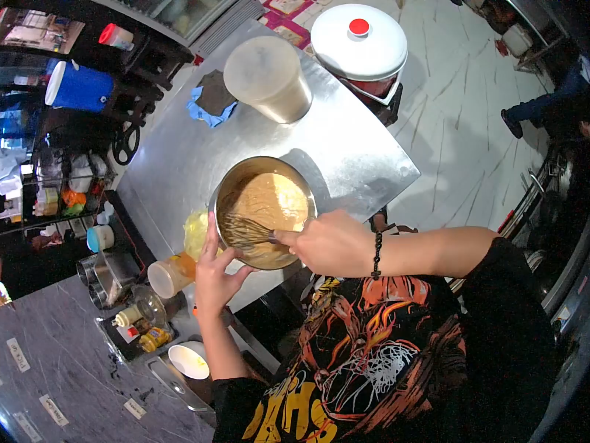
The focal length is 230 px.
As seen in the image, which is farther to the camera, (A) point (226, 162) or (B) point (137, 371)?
(B) point (137, 371)

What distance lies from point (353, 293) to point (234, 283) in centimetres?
19.8

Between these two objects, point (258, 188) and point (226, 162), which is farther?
point (226, 162)

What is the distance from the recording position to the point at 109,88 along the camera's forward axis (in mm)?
1246

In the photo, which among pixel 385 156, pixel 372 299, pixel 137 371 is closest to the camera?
pixel 372 299

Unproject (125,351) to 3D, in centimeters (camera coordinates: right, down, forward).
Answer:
(-65.4, 53.4, 59.5)

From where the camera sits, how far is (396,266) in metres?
0.24

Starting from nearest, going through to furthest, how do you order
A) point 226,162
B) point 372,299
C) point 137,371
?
point 372,299, point 226,162, point 137,371

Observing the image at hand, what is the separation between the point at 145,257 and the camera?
0.70m

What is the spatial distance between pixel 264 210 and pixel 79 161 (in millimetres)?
2058

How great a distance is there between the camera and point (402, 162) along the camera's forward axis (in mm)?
465

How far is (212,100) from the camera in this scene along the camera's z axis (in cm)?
51.4

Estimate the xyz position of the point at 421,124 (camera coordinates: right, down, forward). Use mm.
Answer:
(747, -546, 1073)

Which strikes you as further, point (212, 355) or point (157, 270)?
point (157, 270)

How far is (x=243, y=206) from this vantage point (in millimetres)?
503

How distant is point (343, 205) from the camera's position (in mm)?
516

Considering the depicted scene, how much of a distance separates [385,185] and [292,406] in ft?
1.50

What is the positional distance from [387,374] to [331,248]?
16.0 centimetres

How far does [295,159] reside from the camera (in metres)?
0.52

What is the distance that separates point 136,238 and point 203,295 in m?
0.58

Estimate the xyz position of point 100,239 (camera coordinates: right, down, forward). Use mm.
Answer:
(-749, 79, 637)

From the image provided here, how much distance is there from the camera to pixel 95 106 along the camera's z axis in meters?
1.23

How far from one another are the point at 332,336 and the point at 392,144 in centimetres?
41.0
